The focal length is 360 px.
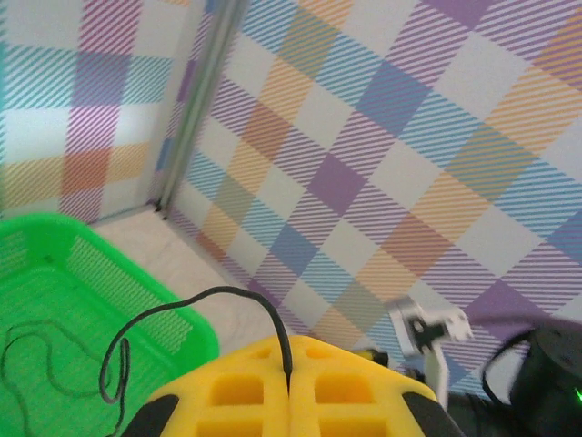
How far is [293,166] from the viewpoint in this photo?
0.692 m

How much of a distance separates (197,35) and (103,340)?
1.782ft

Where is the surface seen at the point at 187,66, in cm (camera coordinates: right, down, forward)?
(-18.6, -29.1, 67.2)

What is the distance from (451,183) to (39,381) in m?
0.654

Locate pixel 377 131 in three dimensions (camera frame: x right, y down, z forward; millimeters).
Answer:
(152, -146, 590)

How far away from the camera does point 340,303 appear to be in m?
0.730

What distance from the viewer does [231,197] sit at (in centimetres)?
79.0

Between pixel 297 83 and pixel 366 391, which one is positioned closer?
pixel 366 391

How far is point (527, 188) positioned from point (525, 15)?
227 millimetres

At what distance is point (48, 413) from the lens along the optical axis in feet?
1.475

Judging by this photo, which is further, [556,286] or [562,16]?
[556,286]

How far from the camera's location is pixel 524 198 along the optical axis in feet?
1.690

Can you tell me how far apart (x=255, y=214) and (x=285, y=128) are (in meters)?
0.197

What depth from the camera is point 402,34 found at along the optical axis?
0.528 meters

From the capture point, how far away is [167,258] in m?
0.741

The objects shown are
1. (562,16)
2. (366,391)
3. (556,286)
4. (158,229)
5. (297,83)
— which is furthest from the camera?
(158,229)

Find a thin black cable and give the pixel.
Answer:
(223, 289)

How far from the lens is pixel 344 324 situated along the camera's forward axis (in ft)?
2.433
